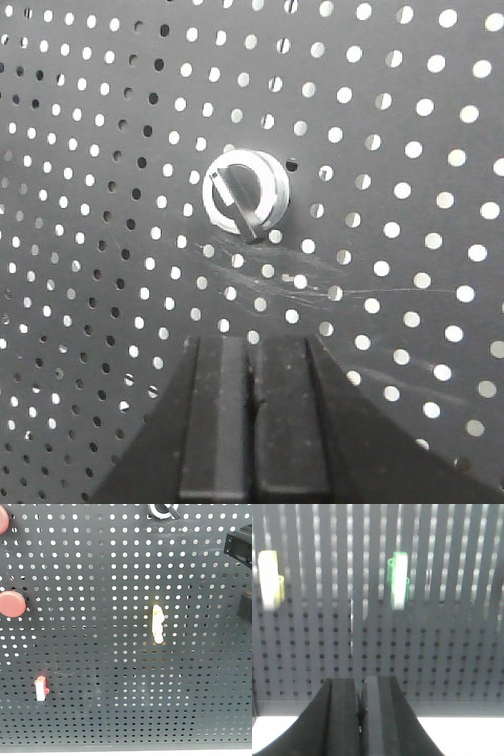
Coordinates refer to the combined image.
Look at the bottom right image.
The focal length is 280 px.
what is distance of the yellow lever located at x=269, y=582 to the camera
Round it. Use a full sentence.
From where the picture was taken, the yellow lever located at x=269, y=582 is about 0.27 metres away.

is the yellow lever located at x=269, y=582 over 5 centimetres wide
No.

